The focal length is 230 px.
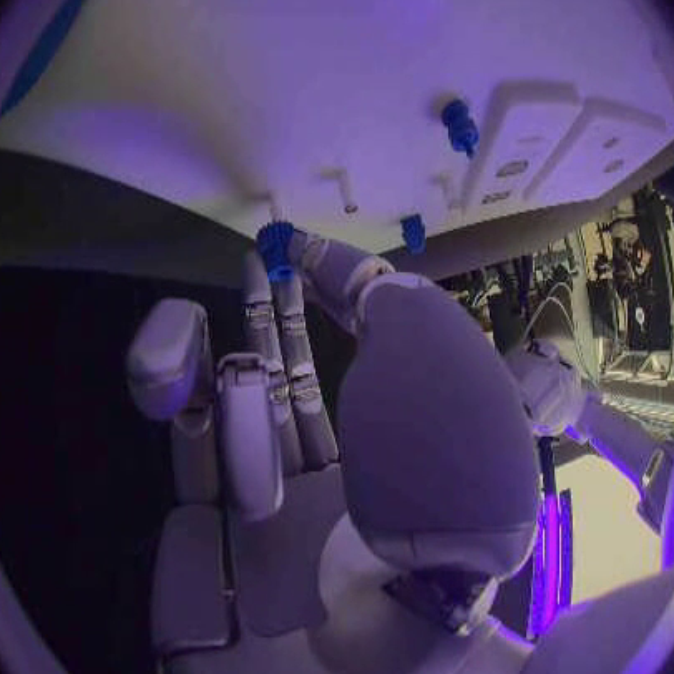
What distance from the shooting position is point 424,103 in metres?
0.074

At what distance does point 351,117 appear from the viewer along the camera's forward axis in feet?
0.257

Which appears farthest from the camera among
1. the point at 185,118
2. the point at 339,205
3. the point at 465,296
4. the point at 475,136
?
the point at 465,296

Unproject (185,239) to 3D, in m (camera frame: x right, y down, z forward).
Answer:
(-0.105, -0.054, 0.129)

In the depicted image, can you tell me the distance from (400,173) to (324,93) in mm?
74

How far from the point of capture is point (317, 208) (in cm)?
14.2

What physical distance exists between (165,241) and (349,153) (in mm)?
126

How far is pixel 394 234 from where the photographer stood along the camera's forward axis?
21.9 centimetres

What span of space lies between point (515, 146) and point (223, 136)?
158mm

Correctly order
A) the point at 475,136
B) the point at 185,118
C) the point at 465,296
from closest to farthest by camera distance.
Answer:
the point at 185,118
the point at 475,136
the point at 465,296

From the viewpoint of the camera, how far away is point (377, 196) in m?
0.146

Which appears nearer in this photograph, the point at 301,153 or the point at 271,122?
the point at 271,122

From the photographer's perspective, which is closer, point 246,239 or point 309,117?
point 309,117

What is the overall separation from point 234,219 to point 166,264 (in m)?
0.072

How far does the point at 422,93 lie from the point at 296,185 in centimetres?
7.5

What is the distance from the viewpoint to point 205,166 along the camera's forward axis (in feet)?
0.259

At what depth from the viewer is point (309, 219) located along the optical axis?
0.154 metres

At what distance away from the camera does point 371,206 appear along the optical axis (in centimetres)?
15.6

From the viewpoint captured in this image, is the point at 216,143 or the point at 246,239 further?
the point at 246,239

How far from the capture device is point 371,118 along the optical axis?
81 millimetres

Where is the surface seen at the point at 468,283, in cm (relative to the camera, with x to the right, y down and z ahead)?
(88.8, -29.2, 135.1)

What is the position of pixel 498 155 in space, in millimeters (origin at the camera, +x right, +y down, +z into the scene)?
(101, -92, 102)

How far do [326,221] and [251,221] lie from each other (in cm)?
5.7
